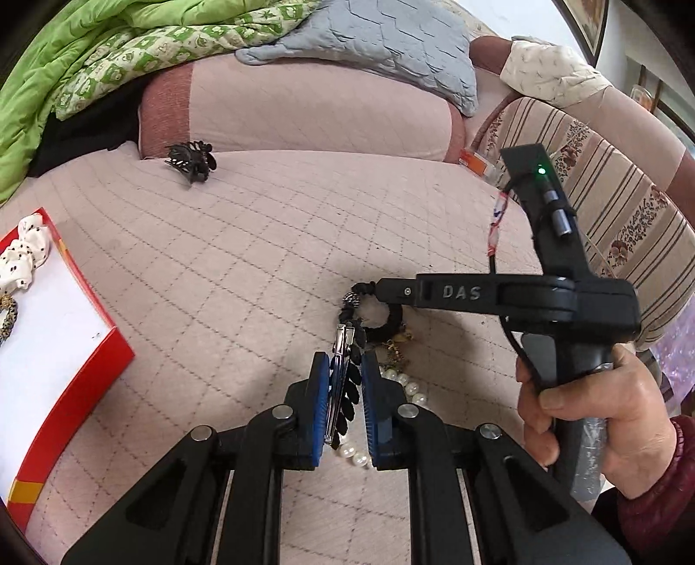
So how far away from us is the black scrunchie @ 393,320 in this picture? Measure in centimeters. 20.8
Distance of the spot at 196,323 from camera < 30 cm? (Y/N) Y.
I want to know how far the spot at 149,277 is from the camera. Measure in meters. 0.173
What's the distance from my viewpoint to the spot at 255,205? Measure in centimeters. 27.2
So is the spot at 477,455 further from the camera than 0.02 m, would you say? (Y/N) Y.
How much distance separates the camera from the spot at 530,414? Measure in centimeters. 11.8
